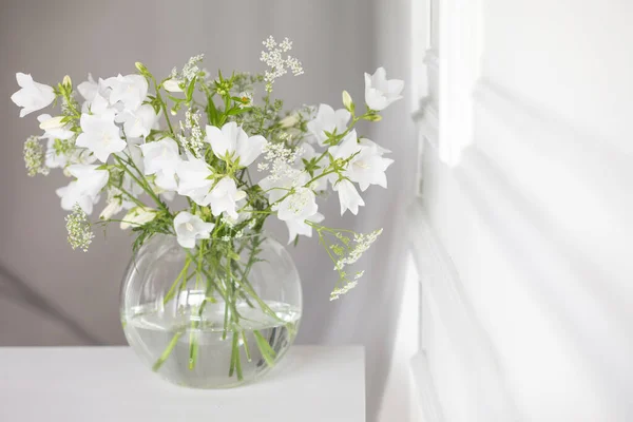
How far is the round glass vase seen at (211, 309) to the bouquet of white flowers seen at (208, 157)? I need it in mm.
138mm.
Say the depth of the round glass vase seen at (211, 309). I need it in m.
1.035m.
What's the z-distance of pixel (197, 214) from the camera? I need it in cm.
101.8cm.
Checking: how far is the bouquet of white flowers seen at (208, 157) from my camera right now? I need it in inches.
39.6in.
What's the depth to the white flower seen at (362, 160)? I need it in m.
0.996m.
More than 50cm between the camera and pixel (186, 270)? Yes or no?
Yes.
